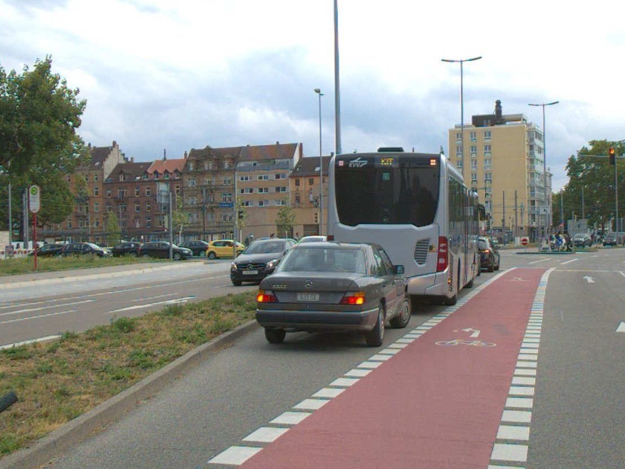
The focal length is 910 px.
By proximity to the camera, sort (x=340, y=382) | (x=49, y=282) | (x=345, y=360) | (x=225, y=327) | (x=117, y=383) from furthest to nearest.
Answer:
(x=49, y=282)
(x=225, y=327)
(x=345, y=360)
(x=340, y=382)
(x=117, y=383)

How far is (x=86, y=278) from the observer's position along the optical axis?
124 ft

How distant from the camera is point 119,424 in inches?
295

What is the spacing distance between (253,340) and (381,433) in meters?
6.69

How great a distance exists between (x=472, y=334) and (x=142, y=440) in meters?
8.71

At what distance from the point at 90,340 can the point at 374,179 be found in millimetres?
7497

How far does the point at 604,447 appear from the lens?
675cm

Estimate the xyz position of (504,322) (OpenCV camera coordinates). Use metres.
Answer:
(3.54, 1.55, 16.77)

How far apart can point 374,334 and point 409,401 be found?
13.8 feet

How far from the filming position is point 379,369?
10.7m

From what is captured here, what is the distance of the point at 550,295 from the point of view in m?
24.7

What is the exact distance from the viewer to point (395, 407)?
326 inches

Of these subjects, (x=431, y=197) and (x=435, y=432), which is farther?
(x=431, y=197)

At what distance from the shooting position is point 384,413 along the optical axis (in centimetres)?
799

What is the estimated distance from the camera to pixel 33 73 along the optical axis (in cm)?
4445

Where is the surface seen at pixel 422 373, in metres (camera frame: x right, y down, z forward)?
(1.27, 1.51, 10.43)

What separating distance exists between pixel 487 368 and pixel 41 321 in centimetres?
1111

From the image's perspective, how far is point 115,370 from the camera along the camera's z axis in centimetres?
967

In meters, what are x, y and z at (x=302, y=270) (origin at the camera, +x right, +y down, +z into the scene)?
(-0.15, 0.49, 13.19)

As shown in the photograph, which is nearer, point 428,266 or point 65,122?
point 428,266

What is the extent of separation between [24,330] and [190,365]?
707 centimetres

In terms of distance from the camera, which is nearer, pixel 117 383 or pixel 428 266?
pixel 117 383

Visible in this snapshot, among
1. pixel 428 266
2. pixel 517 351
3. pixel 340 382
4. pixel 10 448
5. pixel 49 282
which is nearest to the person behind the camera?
pixel 10 448
